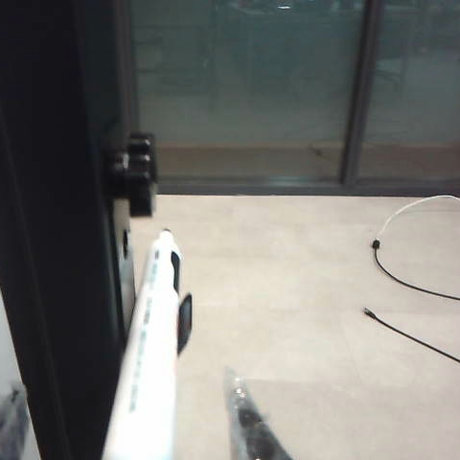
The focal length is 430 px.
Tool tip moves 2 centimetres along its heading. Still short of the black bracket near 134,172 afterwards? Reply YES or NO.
YES.

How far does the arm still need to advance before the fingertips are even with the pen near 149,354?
~1.8 centimetres.

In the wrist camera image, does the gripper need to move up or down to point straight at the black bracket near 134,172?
Up.

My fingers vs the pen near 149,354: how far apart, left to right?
0.4 centimetres to the right.

